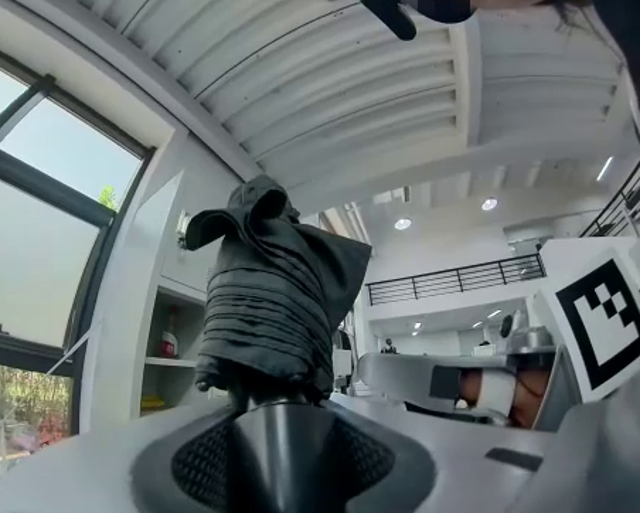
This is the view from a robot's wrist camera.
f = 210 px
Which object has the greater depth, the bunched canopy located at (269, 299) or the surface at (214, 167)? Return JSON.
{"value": "surface at (214, 167)"}
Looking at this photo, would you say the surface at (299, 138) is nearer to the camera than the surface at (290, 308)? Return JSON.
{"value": false}
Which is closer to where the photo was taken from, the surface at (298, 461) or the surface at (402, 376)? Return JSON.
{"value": "surface at (298, 461)"}
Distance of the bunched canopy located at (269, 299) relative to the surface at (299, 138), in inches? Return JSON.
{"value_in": 76.6}
